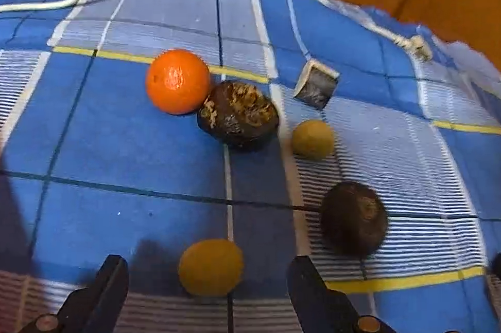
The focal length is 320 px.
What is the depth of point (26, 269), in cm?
12.2
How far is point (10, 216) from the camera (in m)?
0.134
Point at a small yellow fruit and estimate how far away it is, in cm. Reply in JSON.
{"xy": [211, 264], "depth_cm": 12.4}
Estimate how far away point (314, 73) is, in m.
0.201
